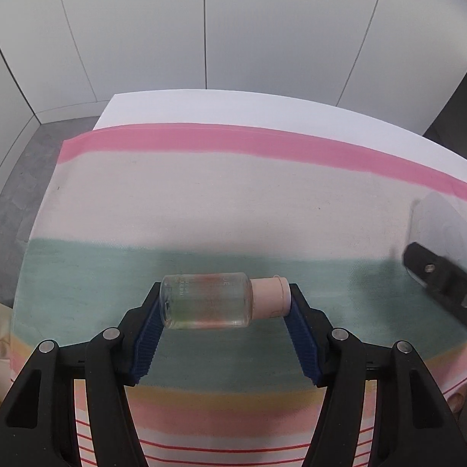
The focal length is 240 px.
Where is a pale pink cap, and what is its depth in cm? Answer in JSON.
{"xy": [271, 295], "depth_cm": 10.3}
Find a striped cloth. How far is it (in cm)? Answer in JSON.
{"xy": [225, 200], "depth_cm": 15.9}
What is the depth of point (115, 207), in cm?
15.5
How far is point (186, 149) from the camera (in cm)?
17.6
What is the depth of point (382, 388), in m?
0.053
